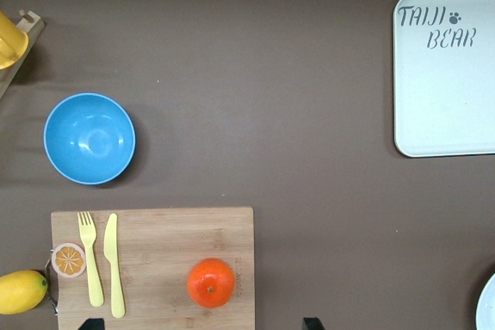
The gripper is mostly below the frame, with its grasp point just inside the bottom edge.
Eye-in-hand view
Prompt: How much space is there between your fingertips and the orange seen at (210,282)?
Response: roughly 34.0 cm

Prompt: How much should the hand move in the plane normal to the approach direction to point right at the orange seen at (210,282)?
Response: 1.3 cm to the left and 9.1 cm down

